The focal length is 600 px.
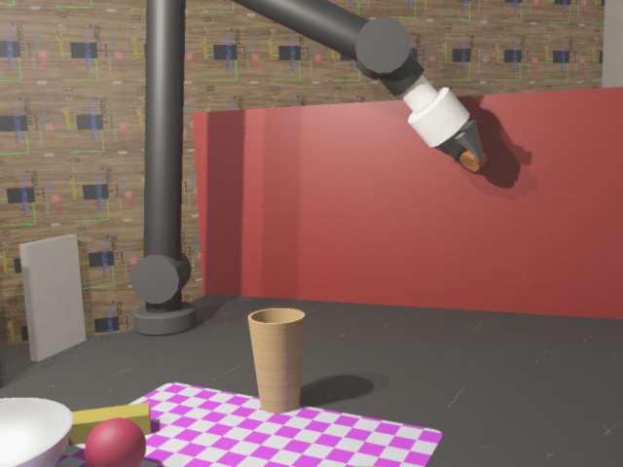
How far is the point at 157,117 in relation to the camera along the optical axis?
3.244 ft

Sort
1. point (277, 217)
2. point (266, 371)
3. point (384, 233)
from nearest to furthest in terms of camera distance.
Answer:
point (266, 371)
point (384, 233)
point (277, 217)

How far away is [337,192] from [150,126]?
38.0cm

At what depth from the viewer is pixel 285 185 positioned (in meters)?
1.22

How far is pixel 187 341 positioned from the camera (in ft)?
3.25

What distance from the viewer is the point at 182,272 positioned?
3.412 feet

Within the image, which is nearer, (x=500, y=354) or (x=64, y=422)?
(x=64, y=422)

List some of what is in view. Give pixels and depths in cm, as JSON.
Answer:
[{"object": "ball", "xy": [116, 444], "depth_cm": 55.0}, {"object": "cylinder", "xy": [472, 161], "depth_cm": 99.6}, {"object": "cup", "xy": [277, 357], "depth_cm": 68.8}]

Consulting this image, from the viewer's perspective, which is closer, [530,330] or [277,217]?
[530,330]

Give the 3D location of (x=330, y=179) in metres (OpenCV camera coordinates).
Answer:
(0.037, -0.107, 1.179)

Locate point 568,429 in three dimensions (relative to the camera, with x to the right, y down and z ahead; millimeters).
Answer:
(277, 211, 643)

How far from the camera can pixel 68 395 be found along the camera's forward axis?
779 mm

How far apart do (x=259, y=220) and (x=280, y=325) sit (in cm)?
58.7

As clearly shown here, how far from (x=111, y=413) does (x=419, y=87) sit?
0.65m

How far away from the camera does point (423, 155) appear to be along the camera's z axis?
1.11 m

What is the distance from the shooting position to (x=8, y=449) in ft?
2.00

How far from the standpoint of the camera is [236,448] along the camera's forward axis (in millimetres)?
626

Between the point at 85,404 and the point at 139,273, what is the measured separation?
0.30 m
